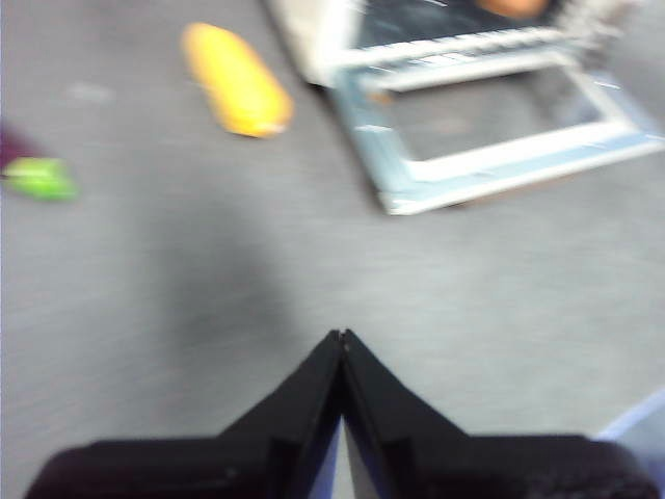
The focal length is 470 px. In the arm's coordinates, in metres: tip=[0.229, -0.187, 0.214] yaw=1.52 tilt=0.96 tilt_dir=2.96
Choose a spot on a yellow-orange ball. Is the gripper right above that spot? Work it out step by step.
Yellow-orange ball: pixel (236, 79)
Spot straight below the gripper: (279, 480)
Error right in the picture ~ -0.063 m
Error up in the picture ~ 0.309 m
Picture right, in the arm's axes = (cos(yaw), sin(yaw)) = (cos(1.52), sin(1.52)) = (0.051, 0.999)
Picture up, in the arm's axes = (-sin(yaw), cos(yaw)) = (-0.999, 0.051)
Move = error right * picture right + error up * picture up = -0.063 * (0.051, 0.999) + 0.309 * (-0.999, 0.051) = (-0.312, -0.047) m
New position = tip + move = (0.229, -0.187) + (-0.312, -0.047) = (-0.083, -0.234) m
Length of the move = sqrt((-0.312)**2 + (-0.047)**2) = 0.316 m
Lined up (within 0.02 m)? 0.316 >= 0.02, so no
